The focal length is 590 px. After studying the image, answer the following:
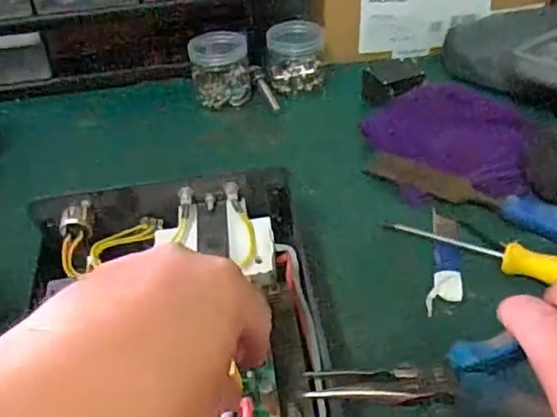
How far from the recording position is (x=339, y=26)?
69.5 centimetres

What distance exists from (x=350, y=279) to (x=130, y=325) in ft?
0.940

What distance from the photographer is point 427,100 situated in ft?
1.947

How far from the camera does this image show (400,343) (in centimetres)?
40.5

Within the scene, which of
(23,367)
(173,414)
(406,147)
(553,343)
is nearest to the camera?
(23,367)

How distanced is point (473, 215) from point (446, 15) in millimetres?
310

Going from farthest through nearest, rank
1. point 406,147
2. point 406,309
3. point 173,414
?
point 406,147 > point 406,309 > point 173,414

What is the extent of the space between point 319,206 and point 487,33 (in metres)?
0.315

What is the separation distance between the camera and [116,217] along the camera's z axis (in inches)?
15.51

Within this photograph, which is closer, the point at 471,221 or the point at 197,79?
the point at 471,221

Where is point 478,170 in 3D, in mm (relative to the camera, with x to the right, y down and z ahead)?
(172, -33, 513)

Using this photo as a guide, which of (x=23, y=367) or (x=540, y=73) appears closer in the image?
(x=23, y=367)

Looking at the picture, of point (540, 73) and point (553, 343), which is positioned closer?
point (553, 343)

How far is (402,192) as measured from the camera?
0.520 meters

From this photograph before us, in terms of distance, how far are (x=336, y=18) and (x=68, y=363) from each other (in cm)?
59.8

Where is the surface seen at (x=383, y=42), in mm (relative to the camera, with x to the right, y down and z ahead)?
(126, -199, 709)

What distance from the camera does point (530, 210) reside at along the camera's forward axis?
18.51 inches

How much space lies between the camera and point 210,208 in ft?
1.279

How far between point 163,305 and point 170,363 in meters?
0.019

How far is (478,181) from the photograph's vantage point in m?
0.509

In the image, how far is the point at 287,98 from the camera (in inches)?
25.85

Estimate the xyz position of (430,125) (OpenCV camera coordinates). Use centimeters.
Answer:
(14.3, -7.8, 55.9)

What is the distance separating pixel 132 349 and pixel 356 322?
0.263 m
